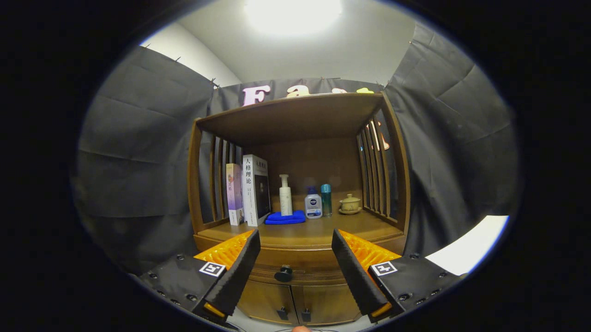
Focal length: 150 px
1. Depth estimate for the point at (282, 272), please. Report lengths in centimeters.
25.2 centimeters
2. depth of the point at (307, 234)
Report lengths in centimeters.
36.3 centimeters
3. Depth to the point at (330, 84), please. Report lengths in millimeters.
1378 millimeters
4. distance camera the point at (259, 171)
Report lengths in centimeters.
52.8 centimeters
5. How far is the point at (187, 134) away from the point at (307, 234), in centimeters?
113.6 centimeters
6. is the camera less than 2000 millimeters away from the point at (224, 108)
yes
